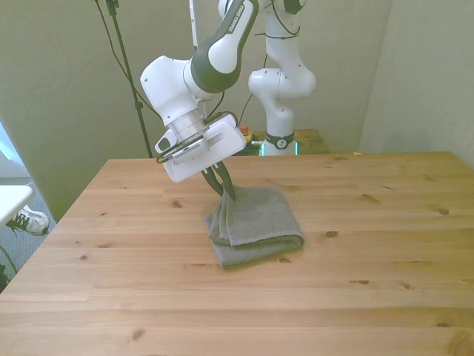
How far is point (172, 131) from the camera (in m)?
0.63
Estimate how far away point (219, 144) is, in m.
0.65
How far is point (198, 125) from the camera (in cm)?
63.0
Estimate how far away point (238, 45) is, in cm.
59.5
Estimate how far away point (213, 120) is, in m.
0.65
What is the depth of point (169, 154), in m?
0.67
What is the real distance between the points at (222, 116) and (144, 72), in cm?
18.2
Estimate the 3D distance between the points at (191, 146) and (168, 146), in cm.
5.1
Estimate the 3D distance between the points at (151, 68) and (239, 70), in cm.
18.0
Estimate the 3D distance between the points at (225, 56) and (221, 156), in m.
0.21
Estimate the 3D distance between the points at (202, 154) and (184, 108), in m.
0.11
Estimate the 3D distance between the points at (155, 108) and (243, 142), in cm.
20.3
